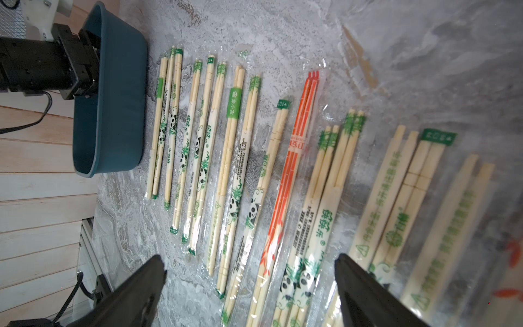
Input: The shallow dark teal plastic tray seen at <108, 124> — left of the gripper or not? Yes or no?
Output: Yes
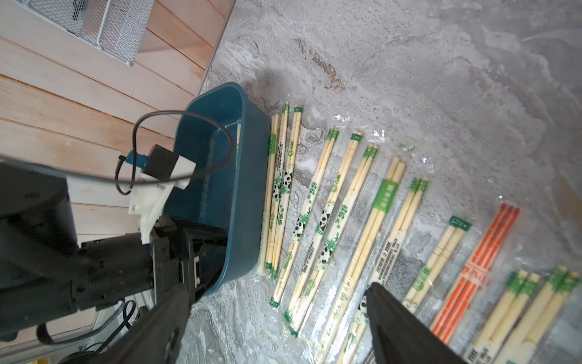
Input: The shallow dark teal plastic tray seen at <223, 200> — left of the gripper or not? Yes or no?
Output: Yes
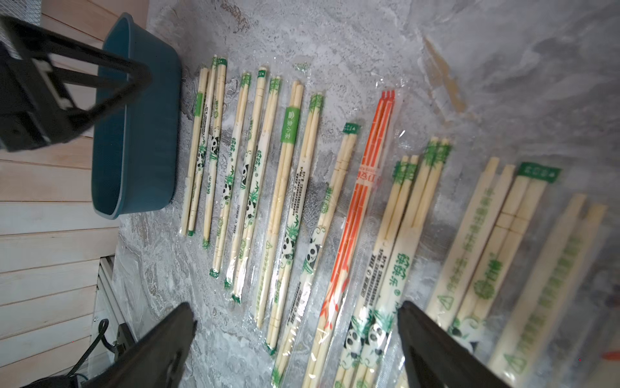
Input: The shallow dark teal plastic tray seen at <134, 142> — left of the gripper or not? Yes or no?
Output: Yes
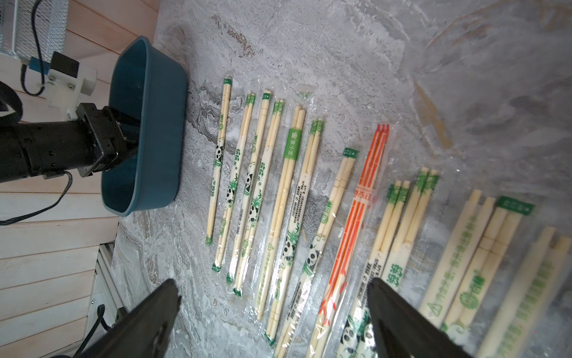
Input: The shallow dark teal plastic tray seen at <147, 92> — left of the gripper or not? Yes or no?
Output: Yes
